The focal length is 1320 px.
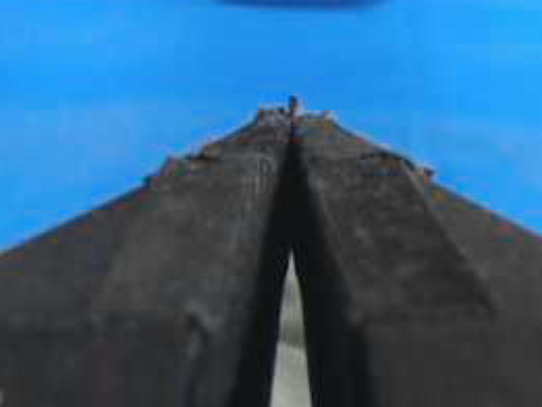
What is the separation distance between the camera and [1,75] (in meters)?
0.682

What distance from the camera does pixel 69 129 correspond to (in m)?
0.645

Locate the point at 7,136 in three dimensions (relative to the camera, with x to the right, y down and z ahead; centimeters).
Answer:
(-12.8, -3.3, 64.2)

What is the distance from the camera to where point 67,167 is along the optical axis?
0.622 meters

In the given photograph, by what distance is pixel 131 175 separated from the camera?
611 mm

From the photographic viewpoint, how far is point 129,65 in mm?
697

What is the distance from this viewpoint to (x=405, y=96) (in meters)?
0.678

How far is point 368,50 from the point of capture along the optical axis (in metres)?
0.712

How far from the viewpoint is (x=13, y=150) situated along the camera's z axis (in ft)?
2.073

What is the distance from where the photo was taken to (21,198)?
0.600m

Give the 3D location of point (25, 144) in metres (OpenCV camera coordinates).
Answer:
(-0.118, -0.028, 0.635)
